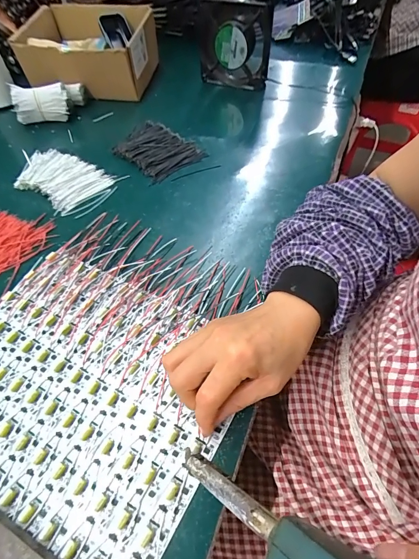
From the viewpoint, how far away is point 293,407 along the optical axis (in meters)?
0.340

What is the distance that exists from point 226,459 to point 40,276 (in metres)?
0.295

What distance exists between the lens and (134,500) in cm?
23.0

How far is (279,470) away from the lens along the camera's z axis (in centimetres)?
31.4

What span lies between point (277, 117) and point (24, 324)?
52.0 centimetres

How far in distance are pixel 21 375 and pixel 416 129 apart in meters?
1.369

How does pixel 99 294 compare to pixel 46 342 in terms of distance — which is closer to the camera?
pixel 46 342

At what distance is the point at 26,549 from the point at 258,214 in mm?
411

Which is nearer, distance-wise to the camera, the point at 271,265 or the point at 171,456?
the point at 171,456

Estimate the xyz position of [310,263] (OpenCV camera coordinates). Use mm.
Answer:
(90, -12, 289)

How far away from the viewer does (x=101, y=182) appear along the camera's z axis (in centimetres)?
49.4

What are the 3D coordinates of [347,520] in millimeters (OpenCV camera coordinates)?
(136, 238, 288)

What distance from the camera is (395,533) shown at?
0.265 metres

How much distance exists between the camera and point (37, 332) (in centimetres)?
33.1

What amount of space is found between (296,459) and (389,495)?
8.9cm

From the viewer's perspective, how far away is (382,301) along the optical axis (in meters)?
0.346

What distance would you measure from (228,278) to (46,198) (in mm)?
304

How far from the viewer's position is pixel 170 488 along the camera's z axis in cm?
23.1

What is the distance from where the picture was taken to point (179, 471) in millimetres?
243

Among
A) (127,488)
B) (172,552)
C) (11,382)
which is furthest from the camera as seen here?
(11,382)

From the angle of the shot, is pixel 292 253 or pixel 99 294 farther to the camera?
pixel 99 294

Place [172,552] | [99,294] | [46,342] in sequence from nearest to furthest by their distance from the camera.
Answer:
[172,552], [46,342], [99,294]

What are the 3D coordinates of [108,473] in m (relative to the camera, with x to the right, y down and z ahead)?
(-0.084, 0.161, 0.242)
